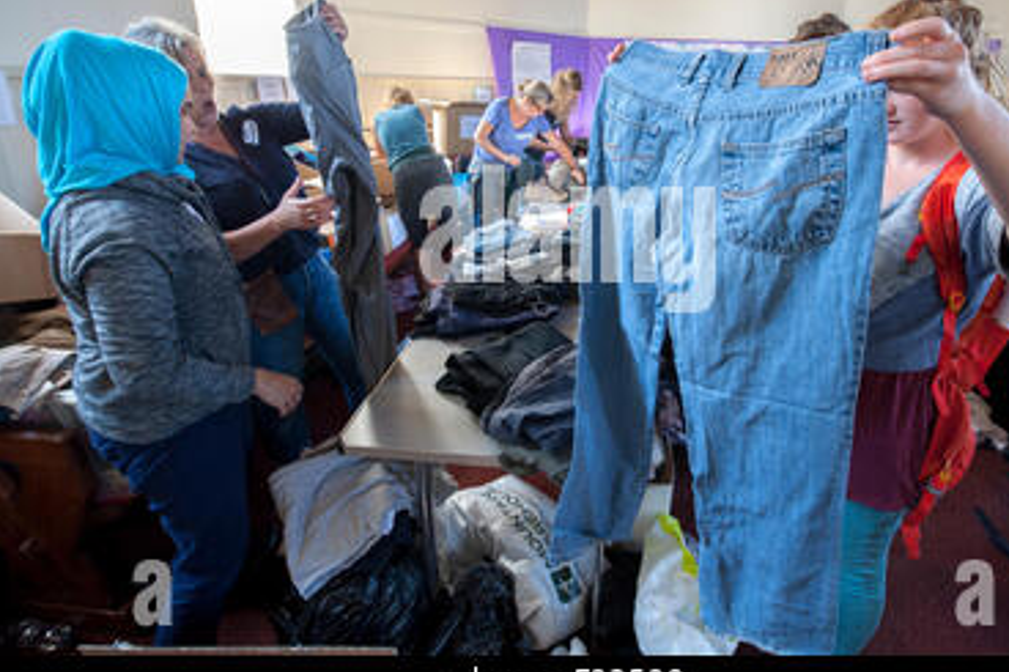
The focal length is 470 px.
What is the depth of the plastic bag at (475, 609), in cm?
103.5
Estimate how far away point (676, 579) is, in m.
1.04
